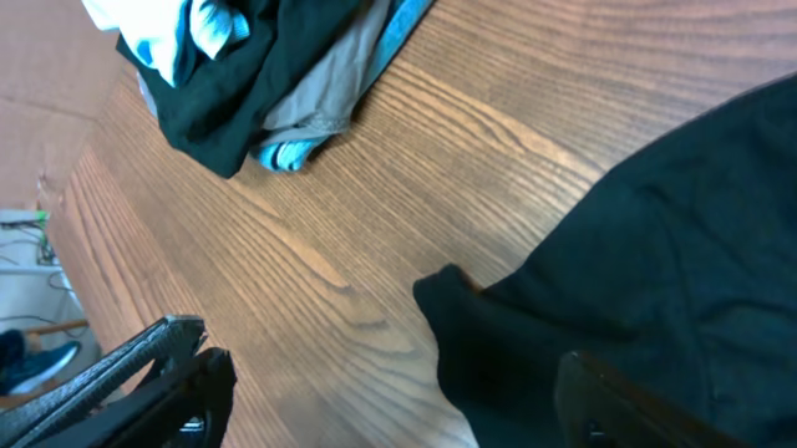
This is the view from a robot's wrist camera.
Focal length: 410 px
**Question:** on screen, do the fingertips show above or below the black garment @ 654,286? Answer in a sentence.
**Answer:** In the image, the fingertips are below the black garment @ 654,286.

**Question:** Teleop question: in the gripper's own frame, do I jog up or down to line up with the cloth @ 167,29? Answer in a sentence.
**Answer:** To aim directly at the cloth @ 167,29, the end effector must shift, in its own frame, up.

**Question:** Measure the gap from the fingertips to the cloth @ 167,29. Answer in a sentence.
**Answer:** Distance from the claw tips to the cloth @ 167,29 is estimated at 26.6 cm.

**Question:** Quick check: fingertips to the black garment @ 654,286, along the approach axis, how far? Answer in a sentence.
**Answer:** Along the gripper's pointing direction, the black garment @ 654,286 lies ahead of the fingertips by 10.5 cm.

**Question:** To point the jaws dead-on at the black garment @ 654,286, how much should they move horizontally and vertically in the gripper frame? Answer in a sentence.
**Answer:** The alignment correction needed for the black garment @ 654,286 in the gripper's frame is 13.4 cm to the right and 4.6 cm down.

